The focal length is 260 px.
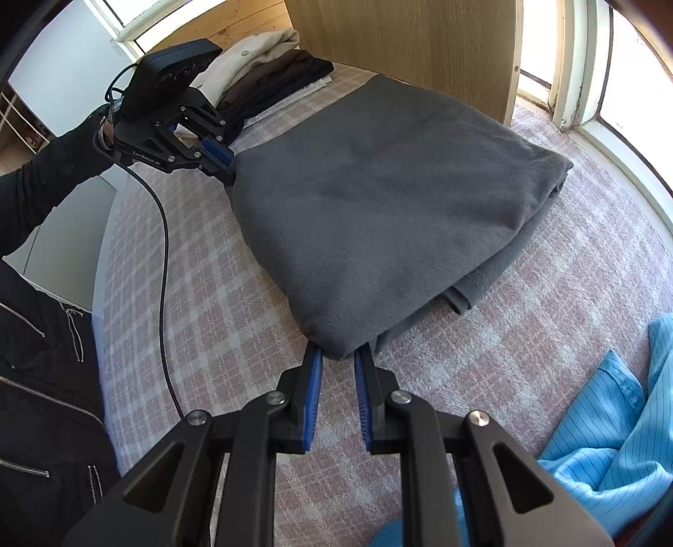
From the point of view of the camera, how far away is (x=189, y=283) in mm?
218

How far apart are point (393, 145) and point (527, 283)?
0.134 m

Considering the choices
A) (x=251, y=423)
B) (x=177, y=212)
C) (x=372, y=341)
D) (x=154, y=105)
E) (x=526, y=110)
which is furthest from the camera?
(x=177, y=212)

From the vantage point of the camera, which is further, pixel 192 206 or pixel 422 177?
pixel 192 206

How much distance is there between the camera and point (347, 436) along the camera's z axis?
13.1 centimetres

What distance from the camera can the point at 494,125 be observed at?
150 millimetres

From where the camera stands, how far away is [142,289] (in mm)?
252

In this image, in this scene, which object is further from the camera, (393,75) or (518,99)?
(393,75)

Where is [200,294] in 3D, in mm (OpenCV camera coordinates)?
(-120, 11, 206)

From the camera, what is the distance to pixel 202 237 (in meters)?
0.239

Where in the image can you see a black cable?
(166, 253)

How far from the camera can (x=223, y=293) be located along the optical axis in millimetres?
197

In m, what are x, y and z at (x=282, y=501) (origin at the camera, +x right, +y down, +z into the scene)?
(-0.035, 0.144, 0.121)

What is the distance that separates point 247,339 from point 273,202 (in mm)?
99

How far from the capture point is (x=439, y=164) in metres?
0.150

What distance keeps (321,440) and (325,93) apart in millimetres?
396

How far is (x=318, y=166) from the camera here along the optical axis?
0.608 feet

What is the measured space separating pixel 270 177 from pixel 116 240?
420 millimetres
